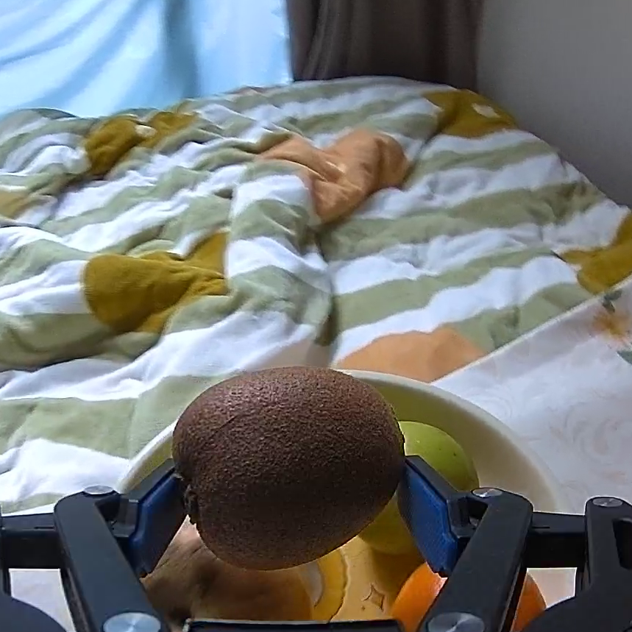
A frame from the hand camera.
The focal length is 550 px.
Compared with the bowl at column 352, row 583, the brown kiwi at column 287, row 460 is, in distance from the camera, closer.
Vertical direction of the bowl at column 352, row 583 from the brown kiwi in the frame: down
